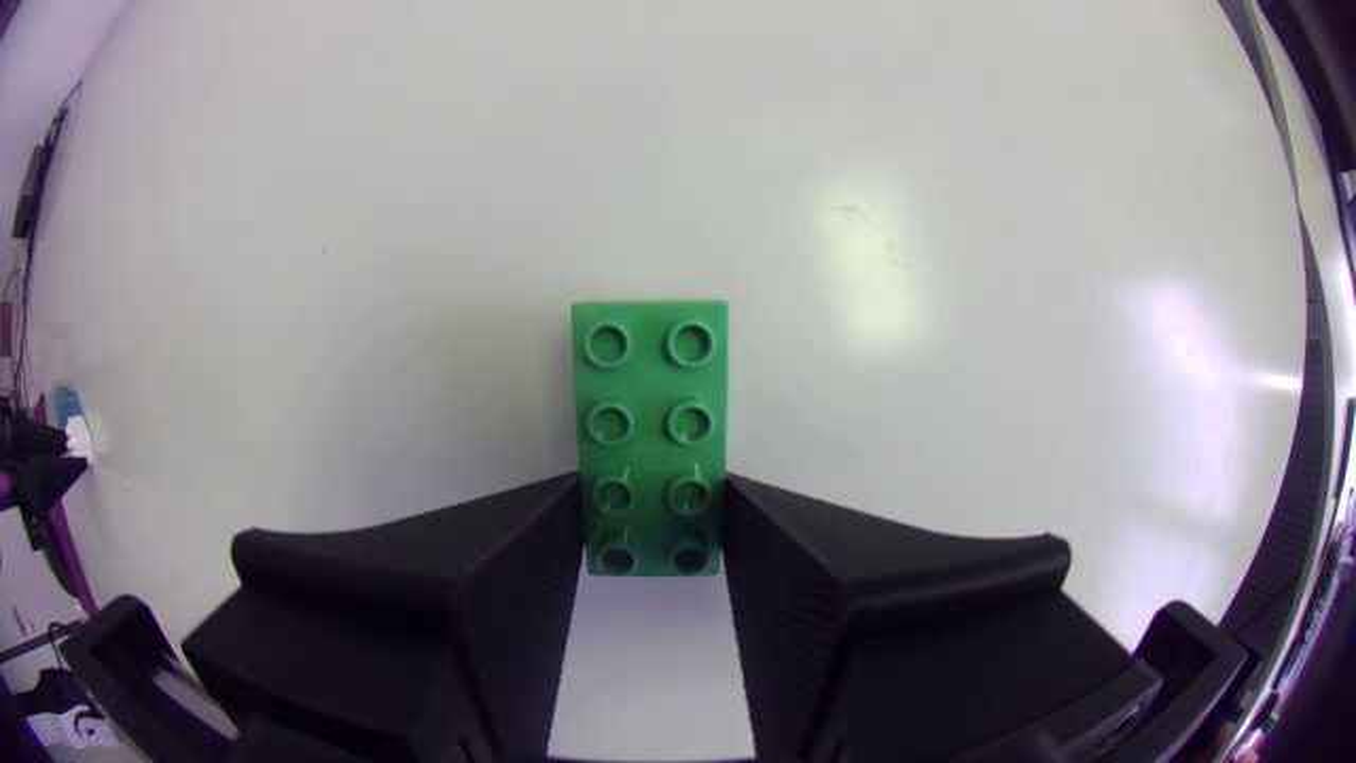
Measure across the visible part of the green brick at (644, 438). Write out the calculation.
True span ≈ 3.3 cm
Endpoints: (577, 438), (723, 438)
Apparent span = 723 - 577 = 146 px
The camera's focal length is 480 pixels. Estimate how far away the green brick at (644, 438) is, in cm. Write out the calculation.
Distance = focal length · true span / apparent span = 480 · 3.3 / 146 = 10.8 cm
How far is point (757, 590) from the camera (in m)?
0.078
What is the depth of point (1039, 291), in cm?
11.8
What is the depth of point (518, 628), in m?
0.062
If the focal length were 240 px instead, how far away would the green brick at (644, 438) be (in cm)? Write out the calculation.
Distance = focal length · true span / apparent span = 240 · 3.3 / 146 = 5.4 cm
